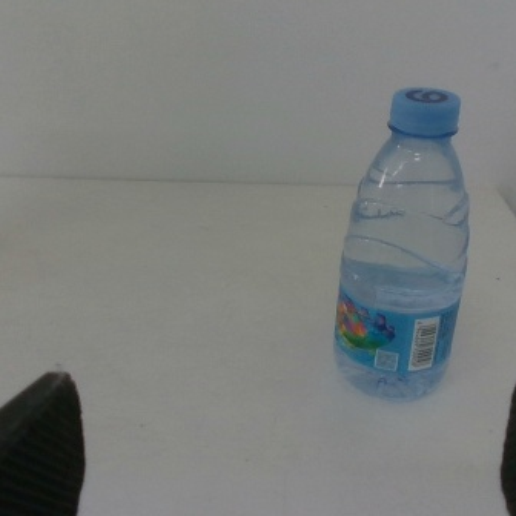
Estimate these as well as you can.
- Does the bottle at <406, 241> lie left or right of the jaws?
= right
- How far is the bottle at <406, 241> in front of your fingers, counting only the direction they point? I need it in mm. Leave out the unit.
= 217
